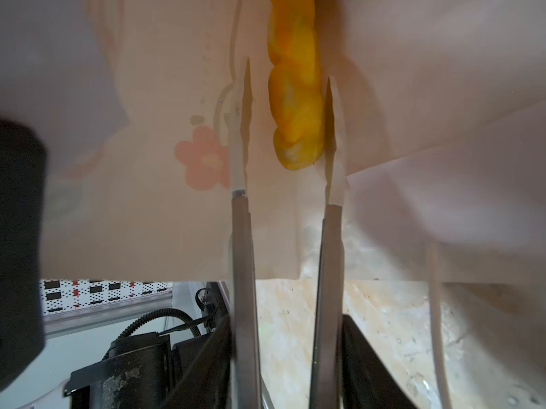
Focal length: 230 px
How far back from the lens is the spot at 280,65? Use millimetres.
117 mm
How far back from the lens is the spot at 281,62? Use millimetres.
118 mm
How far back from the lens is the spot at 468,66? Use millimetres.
96 mm
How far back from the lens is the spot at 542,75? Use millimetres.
78 mm
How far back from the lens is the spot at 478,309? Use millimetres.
97 mm
